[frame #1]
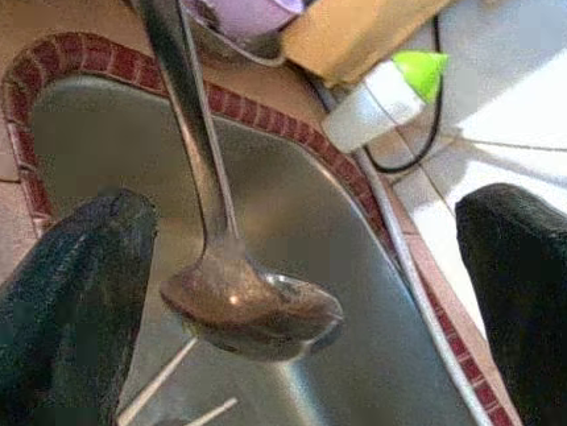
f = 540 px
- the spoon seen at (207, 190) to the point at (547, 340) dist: 6.7 cm.
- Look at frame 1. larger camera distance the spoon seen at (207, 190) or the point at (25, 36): The point at (25, 36).
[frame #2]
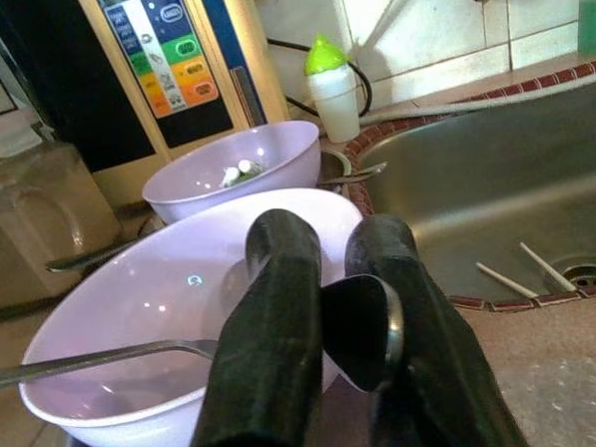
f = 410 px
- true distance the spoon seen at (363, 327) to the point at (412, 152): 43.1 cm.
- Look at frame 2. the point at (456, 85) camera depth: 52.2 cm.
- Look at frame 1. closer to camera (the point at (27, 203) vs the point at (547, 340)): The point at (547, 340).
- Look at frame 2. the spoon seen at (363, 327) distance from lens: 6.9 cm.
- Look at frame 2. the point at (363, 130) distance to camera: 47.4 cm.
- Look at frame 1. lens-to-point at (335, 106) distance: 50.7 cm.
